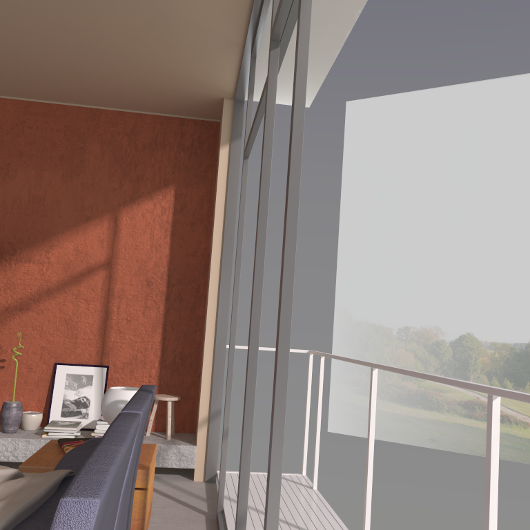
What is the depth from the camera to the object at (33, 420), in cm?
511.7
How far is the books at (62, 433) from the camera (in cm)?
498.0
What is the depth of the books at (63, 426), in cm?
497.5
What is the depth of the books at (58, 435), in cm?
496.7
